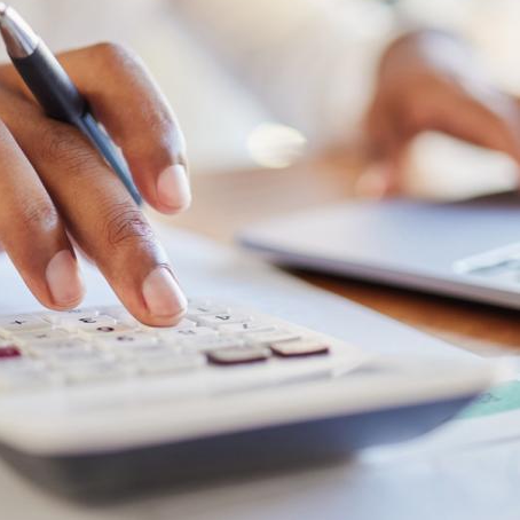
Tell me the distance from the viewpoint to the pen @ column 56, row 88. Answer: 42.9 cm.
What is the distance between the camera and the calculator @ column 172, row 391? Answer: 30.3 cm.
